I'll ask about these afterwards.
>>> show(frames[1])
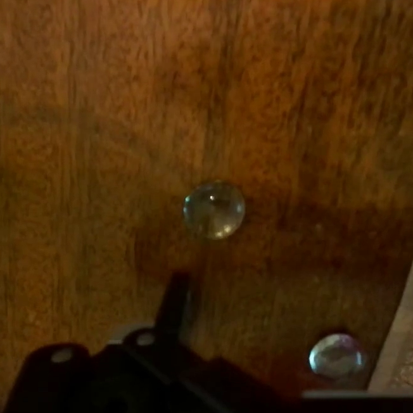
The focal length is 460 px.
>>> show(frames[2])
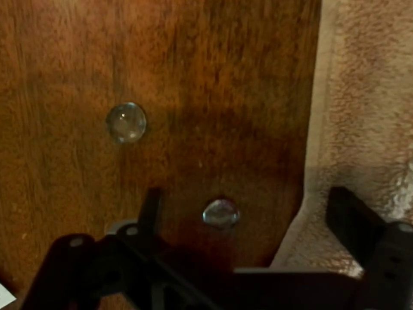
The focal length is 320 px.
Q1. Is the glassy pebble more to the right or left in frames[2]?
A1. Left

